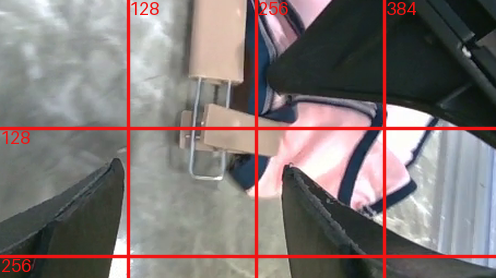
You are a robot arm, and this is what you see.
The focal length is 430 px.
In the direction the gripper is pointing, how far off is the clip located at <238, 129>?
Around 6.1 centimeters.
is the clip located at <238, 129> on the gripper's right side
Yes.
